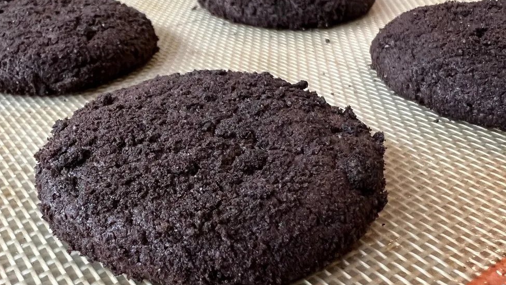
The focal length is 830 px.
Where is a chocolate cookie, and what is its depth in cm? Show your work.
Position in the image: (212, 182)
Edges: (35, 180), (384, 182)
Size in pixels = sqrt((384 - 35)**2 + (182 - 180)**2) = 349 px
Real size ~ 7.1 cm
Depth = focal length * real size / size in pixels = 830 * 7.1 / 349 = 16.9 cm
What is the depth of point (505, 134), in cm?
20.4
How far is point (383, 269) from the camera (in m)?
0.163
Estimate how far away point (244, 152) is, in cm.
17.4
